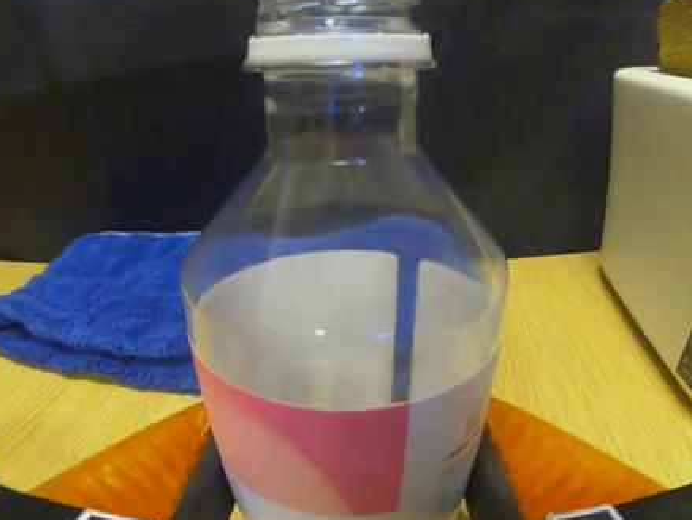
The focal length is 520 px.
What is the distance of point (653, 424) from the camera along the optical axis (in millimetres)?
182

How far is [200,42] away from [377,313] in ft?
0.921

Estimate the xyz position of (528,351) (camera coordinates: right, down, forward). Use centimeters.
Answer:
(9.5, 5.7, 25.1)

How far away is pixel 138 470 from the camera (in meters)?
0.099

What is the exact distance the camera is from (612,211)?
27.2 cm

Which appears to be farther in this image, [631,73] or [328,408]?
[631,73]

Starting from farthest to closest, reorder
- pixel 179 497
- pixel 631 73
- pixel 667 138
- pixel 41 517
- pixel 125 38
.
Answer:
1. pixel 125 38
2. pixel 631 73
3. pixel 667 138
4. pixel 179 497
5. pixel 41 517

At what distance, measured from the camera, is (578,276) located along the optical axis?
12.43 inches

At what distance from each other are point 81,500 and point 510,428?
0.331 ft

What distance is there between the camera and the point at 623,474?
0.090 metres

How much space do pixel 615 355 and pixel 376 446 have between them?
0.681 feet

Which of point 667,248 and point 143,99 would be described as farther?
point 143,99

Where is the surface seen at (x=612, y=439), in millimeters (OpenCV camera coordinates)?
(111, 91, 181)

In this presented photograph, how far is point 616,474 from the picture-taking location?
0.297ft

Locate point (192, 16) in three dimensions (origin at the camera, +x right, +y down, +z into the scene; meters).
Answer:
(-0.098, -0.169, 0.270)

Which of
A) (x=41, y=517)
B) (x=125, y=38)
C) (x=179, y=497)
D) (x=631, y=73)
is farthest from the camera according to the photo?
(x=125, y=38)

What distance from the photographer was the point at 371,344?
71mm

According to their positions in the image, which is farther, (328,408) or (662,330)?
(662,330)

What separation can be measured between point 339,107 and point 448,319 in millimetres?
40

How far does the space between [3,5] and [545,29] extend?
0.388 meters

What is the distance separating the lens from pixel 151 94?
0.982 feet

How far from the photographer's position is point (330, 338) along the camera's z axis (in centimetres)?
7.1

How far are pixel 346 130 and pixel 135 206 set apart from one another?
1.028ft
